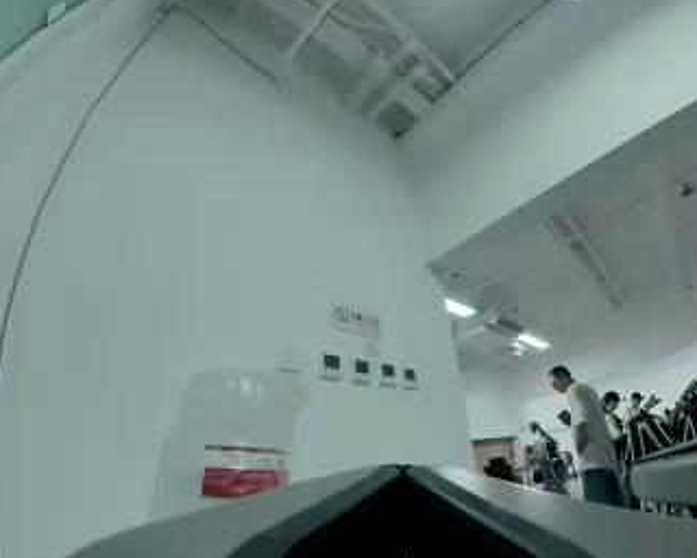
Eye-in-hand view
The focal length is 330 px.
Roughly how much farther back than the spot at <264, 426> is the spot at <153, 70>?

0.55 meters

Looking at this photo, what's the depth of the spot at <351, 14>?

1.82 meters

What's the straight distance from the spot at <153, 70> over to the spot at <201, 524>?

1.67 meters

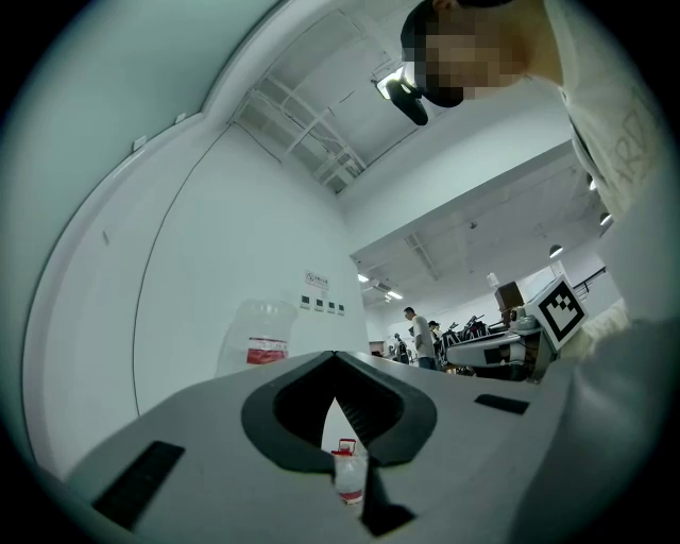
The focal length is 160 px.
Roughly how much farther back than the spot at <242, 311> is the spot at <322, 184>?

1.57 meters

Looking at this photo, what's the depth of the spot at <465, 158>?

1.22 meters

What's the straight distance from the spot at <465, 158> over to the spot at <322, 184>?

1.86 meters

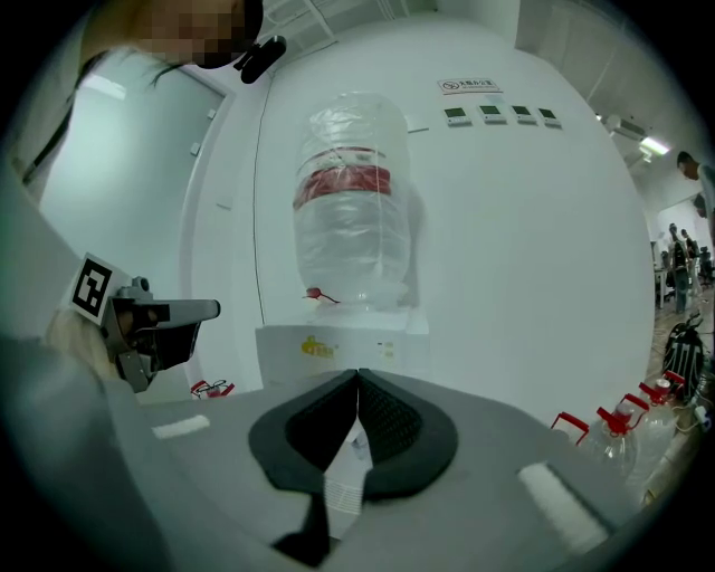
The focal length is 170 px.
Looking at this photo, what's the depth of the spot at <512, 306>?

0.36 meters

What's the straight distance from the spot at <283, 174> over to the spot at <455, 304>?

0.86 meters

